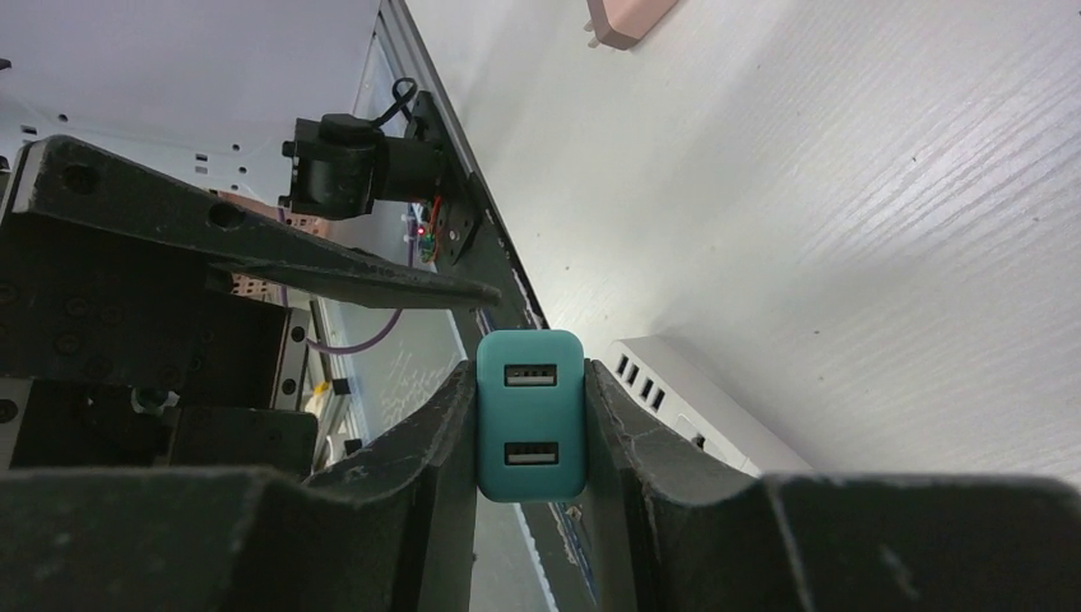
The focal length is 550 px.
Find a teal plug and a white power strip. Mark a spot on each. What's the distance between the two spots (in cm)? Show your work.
Teal plug: pixel (530, 360), depth ≈ 12.8 cm
White power strip: pixel (673, 392), depth ≈ 27.8 cm
Offset across the image ≈ 7.7 cm
Depth offset = 27.8 − 12.8 = 15.0 cm
Total distance = √(offset across the image² + depth offset²) = √(7.7² + 15.0²) = 16.9 cm
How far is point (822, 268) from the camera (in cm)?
24.4
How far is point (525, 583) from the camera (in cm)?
45.7
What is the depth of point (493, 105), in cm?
47.9
